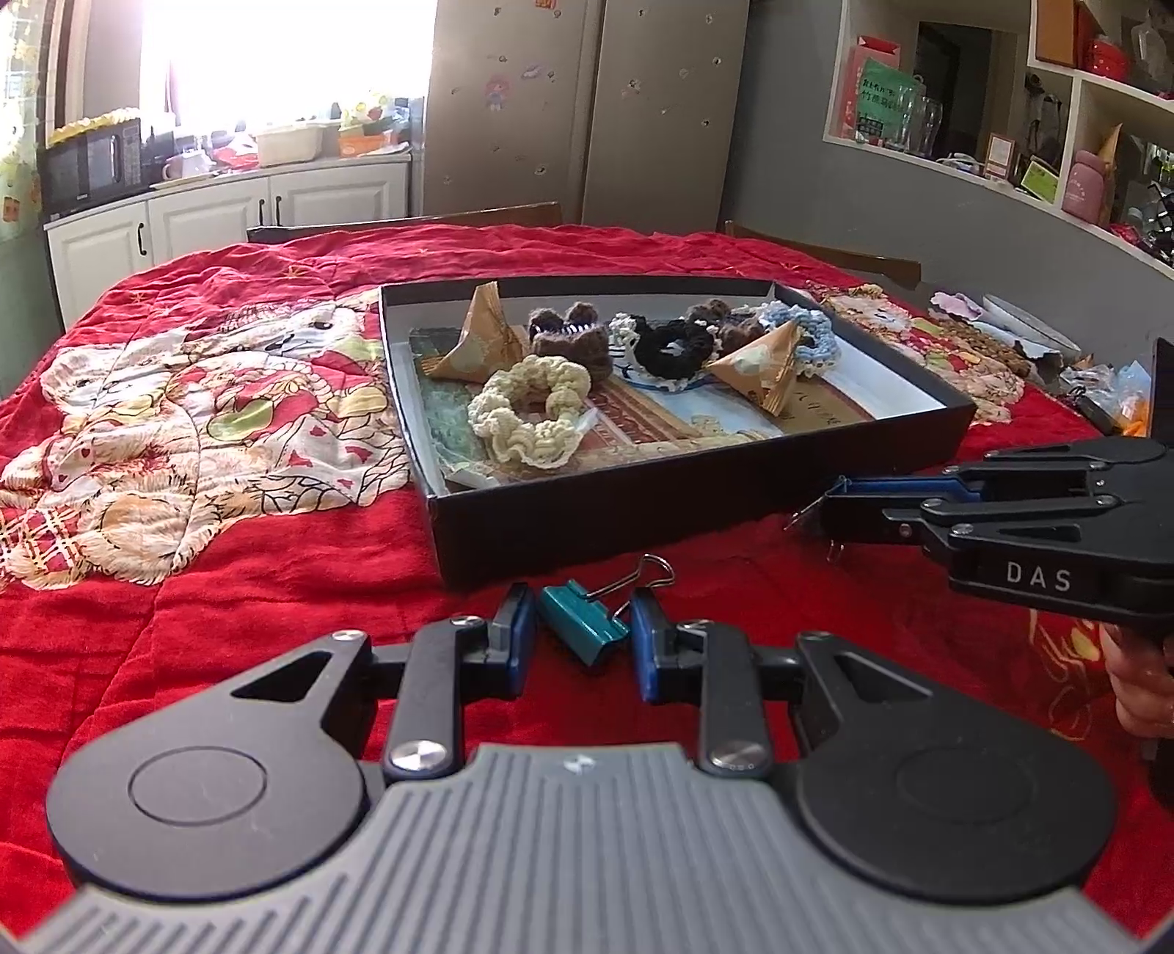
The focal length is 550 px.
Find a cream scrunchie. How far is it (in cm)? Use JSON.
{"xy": [544, 445], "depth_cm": 22.3}
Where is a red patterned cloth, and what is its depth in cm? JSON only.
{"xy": [205, 501], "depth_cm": 19.6}
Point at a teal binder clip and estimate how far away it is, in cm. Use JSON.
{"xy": [580, 621], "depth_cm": 15.4}
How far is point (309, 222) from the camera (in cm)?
145.9
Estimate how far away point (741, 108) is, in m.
1.42
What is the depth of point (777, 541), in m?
0.22
